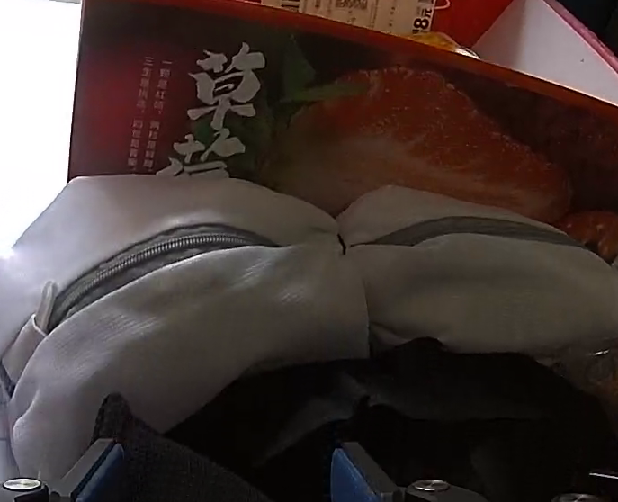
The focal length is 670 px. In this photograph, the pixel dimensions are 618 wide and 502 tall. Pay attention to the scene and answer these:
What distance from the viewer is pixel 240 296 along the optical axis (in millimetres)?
210

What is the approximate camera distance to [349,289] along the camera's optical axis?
244 mm

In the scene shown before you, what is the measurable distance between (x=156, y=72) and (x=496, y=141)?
0.154 meters

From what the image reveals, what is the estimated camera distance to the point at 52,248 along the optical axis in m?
0.227

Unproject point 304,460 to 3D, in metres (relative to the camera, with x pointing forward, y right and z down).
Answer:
(0.206, -0.001, 0.066)

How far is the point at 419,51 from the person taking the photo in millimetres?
266

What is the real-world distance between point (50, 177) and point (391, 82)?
18.4 centimetres

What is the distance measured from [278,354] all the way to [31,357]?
0.266 ft

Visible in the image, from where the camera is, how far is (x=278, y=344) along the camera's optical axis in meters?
0.218

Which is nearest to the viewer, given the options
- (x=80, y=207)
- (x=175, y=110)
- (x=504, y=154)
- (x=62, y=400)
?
(x=62, y=400)

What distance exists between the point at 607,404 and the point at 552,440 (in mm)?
69

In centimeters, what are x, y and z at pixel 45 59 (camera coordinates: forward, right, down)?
(43.0, -18.0, -13.6)

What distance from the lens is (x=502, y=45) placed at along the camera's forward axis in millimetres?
480

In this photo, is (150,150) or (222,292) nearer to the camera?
(222,292)

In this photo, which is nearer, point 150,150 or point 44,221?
point 44,221

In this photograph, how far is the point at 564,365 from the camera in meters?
0.309

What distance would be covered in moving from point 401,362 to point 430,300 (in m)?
0.028

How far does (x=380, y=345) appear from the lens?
0.829 feet

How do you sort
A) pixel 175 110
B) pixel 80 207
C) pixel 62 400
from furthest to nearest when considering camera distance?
pixel 175 110 > pixel 80 207 > pixel 62 400

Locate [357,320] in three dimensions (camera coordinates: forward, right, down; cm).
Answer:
(24.3, 1.8, 2.5)

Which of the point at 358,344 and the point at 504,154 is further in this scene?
the point at 504,154

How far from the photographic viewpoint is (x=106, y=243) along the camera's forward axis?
216mm

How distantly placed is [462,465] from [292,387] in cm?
6.8
